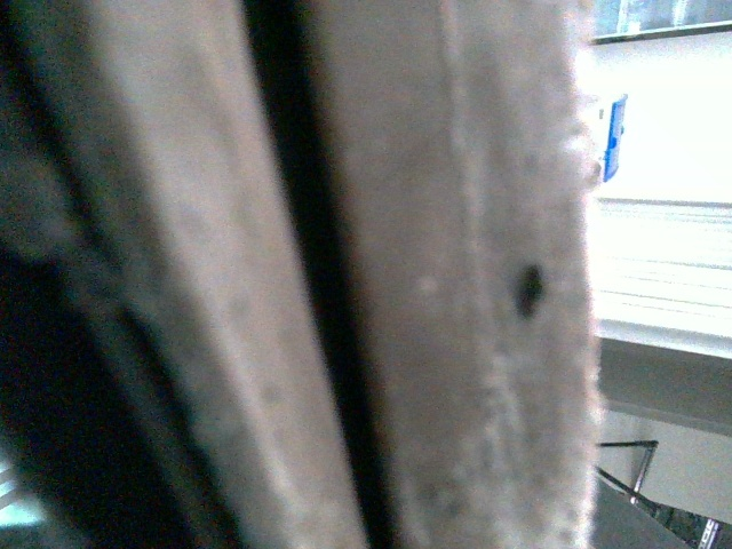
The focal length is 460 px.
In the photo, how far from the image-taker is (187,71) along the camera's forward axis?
2.01 inches

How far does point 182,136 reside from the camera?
0.053m
